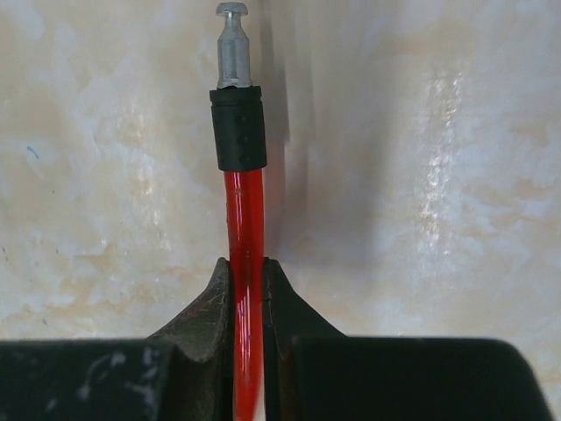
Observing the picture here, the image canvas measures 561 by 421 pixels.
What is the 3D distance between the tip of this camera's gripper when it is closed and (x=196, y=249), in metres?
0.031

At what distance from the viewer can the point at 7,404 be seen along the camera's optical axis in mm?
29

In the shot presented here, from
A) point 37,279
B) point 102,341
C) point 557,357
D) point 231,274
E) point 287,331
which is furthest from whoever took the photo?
point 37,279

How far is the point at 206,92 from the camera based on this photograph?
13.6 centimetres

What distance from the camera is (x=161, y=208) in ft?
0.523

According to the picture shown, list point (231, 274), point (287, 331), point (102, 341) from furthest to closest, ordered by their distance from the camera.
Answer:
point (231, 274), point (287, 331), point (102, 341)

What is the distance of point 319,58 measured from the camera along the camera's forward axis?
0.406 ft

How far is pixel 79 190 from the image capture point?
0.543 ft

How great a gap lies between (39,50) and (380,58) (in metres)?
0.129

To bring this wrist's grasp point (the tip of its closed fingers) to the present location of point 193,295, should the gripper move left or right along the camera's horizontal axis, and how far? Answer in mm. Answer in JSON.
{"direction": "left", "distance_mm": 31}

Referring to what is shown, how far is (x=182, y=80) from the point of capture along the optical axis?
13.6cm

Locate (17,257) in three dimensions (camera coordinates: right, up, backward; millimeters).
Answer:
(-138, -25, -191)

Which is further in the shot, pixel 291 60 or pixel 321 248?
pixel 321 248

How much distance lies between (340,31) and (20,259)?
0.189 metres

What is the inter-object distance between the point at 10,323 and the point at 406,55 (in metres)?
0.246

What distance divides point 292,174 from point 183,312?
0.228ft

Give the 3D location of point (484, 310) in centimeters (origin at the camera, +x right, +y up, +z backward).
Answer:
(7.7, -3.8, -14.5)

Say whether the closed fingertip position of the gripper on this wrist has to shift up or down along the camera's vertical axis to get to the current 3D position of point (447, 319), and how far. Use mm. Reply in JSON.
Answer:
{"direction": "down", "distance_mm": 21}

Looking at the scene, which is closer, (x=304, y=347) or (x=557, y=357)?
(x=304, y=347)

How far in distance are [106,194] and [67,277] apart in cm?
5.8

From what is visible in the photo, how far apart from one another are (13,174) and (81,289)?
0.211ft

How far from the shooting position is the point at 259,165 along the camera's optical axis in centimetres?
12.0

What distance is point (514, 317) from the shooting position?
0.471 feet

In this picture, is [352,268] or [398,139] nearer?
[398,139]

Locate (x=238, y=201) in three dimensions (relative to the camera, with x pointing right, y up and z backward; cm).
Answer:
(-1.4, 0.3, -12.7)

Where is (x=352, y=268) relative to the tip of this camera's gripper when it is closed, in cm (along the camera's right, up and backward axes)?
(3.8, -0.1, -0.2)

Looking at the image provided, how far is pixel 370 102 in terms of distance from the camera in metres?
0.126
